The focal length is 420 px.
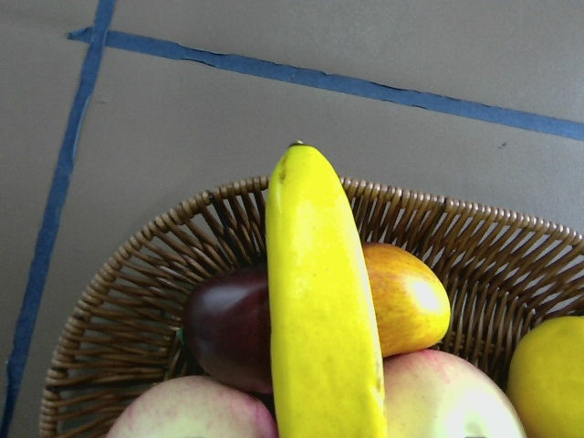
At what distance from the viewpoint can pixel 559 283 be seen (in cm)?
21.4

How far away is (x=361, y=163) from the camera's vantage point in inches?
9.50

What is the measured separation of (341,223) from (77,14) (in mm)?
210

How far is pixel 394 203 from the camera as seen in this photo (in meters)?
0.193

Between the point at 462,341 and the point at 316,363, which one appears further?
the point at 462,341

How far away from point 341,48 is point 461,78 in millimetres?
72

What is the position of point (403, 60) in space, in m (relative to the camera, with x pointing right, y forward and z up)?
(0.065, 0.246, 0.092)

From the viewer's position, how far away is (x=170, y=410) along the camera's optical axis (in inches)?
6.54

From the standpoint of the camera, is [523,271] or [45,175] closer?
[523,271]

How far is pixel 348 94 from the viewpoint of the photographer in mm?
244

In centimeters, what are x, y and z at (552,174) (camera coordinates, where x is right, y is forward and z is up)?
(15.0, 24.4, 2.5)

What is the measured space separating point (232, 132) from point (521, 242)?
0.533 feet

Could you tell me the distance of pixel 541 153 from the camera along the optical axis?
245mm

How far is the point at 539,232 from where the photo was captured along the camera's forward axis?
0.645ft

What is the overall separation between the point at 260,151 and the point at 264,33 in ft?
0.230

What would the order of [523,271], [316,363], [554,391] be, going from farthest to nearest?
1. [523,271]
2. [554,391]
3. [316,363]

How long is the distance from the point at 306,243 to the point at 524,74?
0.192m

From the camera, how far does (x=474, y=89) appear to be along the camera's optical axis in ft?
0.808

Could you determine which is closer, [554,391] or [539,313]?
[554,391]

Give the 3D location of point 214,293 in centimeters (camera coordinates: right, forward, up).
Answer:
(-3.4, 18.3, -3.3)

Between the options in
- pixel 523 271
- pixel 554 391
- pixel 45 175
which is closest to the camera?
pixel 554 391

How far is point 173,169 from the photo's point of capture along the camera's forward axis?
0.239 m

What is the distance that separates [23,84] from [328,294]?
0.220 metres
